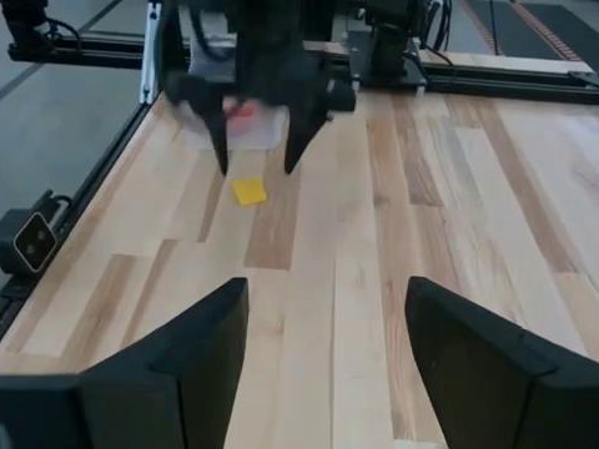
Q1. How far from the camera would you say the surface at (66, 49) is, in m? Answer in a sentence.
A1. The camera is separated from the surface at (66, 49) by 0.701 m.

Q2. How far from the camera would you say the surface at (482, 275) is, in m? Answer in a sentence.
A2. The camera is separated from the surface at (482, 275) by 0.407 m.

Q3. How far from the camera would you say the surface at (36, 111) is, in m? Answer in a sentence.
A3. The camera is separated from the surface at (36, 111) by 2.101 m.

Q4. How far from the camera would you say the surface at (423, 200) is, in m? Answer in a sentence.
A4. The camera is separated from the surface at (423, 200) by 0.485 m.

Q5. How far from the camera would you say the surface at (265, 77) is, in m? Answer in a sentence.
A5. The camera is separated from the surface at (265, 77) by 0.359 m.

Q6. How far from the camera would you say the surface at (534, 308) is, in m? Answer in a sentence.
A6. The camera is separated from the surface at (534, 308) by 0.382 m.

